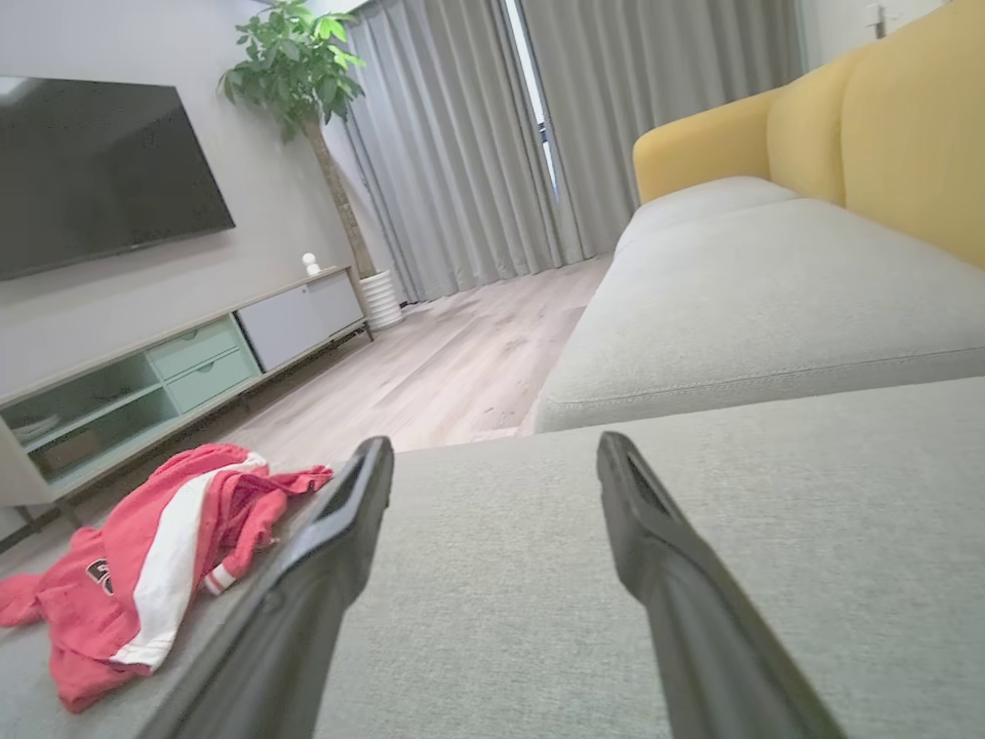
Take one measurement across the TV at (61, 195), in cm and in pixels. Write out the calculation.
Physical span: about 74.0 cm
Edge pixels: (34, 78), (77, 262)
Span in pixels = sqrt((77 - 34)^2 + (262 - 78)^2) = 189 px
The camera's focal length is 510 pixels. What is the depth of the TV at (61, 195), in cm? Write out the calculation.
Depth = focal length * physical span / span in pixels = 510 * 74.0 / 189 = 199.7 cm
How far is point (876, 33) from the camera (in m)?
1.64
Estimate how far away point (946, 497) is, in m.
0.24
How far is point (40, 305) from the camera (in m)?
1.92
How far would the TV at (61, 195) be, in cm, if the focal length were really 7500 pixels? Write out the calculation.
Depth = focal length * physical span / span in pixels = 7500 * 74.0 / 189 = 2936.5 cm
